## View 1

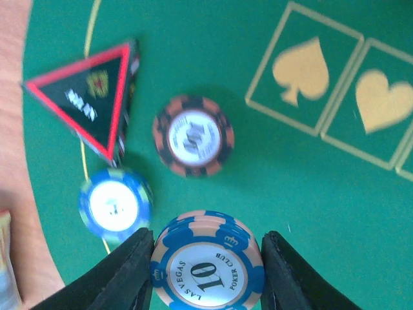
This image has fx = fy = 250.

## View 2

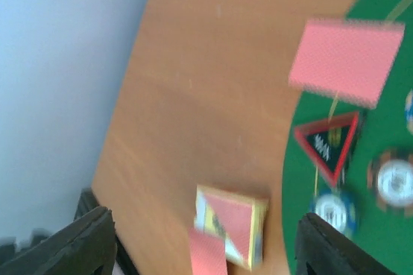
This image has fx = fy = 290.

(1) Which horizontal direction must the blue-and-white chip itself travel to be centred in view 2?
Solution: left
